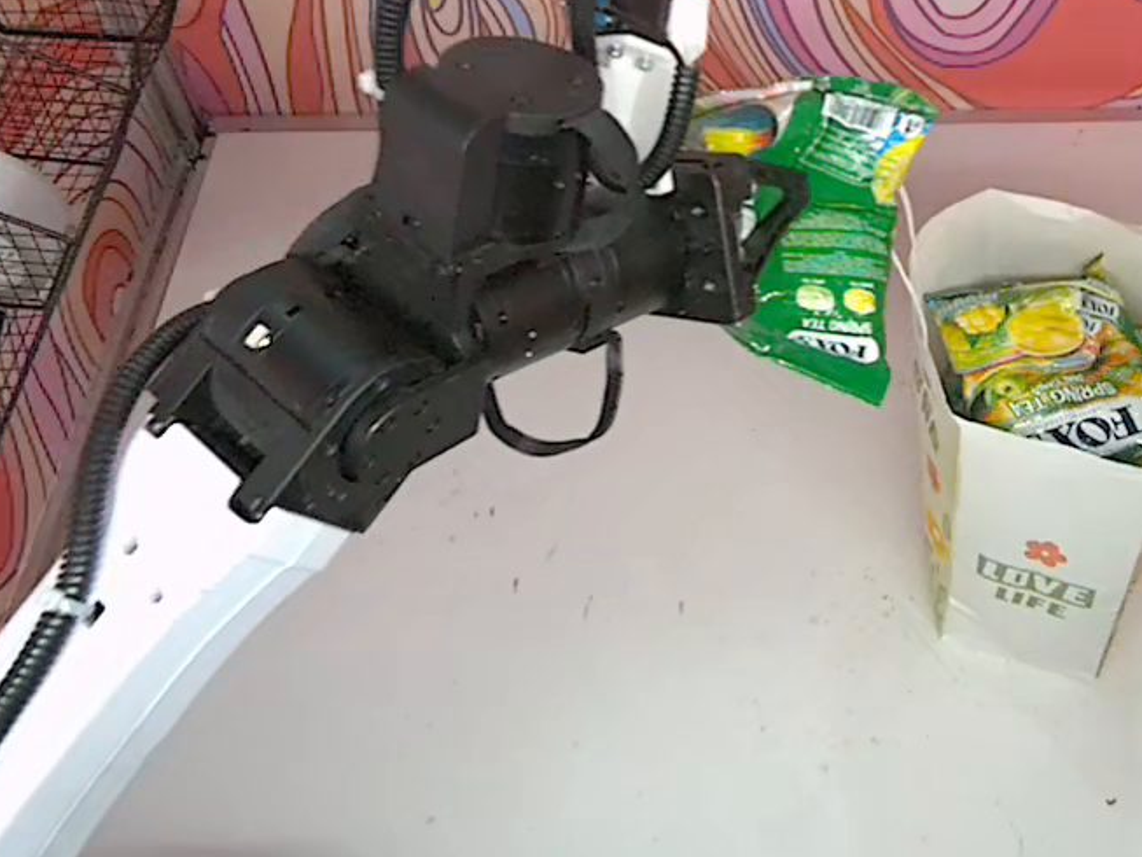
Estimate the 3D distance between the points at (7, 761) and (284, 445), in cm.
12.2
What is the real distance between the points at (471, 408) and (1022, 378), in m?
0.45
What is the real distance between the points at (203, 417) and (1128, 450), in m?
0.55
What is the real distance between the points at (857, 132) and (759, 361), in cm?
12.2
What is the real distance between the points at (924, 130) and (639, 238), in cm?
16.5
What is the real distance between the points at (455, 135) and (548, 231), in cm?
5.8
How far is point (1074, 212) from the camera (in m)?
0.82
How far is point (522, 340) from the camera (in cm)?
47.1
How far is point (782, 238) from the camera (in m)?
0.60
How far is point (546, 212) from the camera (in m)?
0.44
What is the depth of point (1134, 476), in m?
0.70
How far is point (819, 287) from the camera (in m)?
0.60
